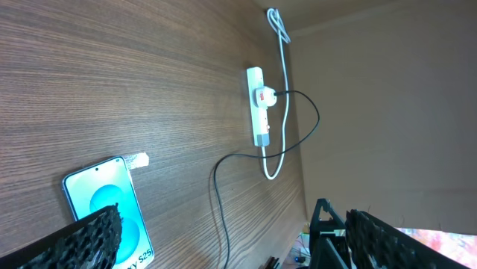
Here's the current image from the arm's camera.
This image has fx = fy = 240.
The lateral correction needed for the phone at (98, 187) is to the left.
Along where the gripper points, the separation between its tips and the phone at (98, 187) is 0.139 m.
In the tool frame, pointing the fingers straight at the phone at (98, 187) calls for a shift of 0.153 m left and 0.094 m down.
